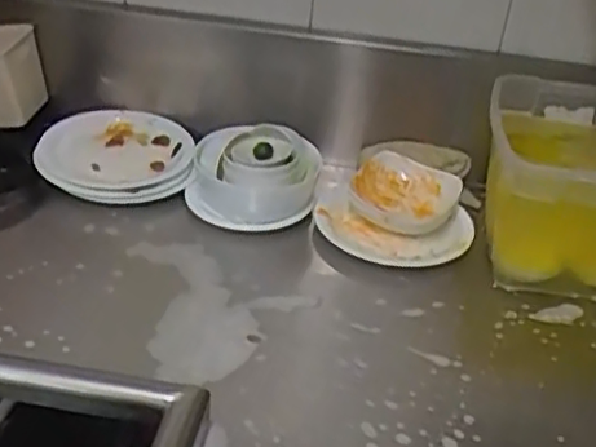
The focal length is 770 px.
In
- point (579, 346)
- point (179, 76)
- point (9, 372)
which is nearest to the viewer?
point (9, 372)

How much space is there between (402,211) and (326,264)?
0.541 ft

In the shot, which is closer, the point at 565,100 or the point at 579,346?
the point at 579,346

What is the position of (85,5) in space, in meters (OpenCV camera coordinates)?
(-0.386, -0.397, 1.412)

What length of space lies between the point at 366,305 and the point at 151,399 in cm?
37.6

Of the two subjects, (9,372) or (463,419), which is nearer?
(9,372)

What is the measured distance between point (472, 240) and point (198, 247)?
399 millimetres

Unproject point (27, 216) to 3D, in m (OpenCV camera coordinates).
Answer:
(-0.407, -0.011, 1.172)

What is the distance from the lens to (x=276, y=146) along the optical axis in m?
1.139

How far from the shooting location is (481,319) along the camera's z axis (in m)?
0.989

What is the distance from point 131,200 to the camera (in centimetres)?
117.7

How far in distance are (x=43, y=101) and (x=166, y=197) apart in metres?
0.310

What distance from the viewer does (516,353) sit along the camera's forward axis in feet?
3.052

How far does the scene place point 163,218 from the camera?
3.787ft

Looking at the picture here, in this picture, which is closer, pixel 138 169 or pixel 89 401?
pixel 89 401

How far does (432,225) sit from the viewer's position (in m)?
1.144

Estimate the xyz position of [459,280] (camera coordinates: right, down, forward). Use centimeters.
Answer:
(22.6, 8.0, 106.7)

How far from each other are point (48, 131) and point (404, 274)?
2.098ft

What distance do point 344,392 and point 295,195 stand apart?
0.405m

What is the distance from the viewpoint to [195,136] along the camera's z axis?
1321mm

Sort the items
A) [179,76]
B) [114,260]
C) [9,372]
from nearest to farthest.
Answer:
1. [9,372]
2. [114,260]
3. [179,76]

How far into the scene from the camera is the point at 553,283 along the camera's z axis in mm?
1010

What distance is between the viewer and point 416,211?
1201mm
